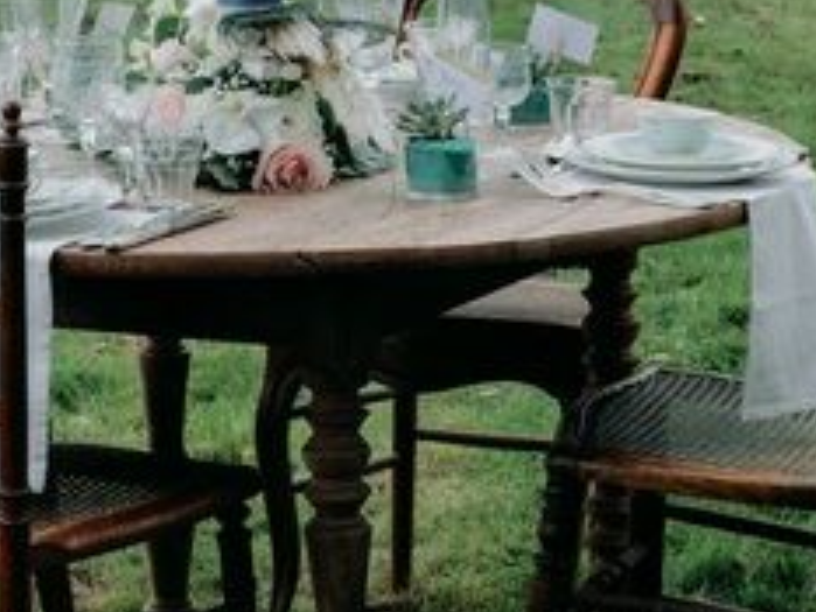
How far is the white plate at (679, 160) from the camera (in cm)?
439.8
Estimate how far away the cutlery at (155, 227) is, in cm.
405.1
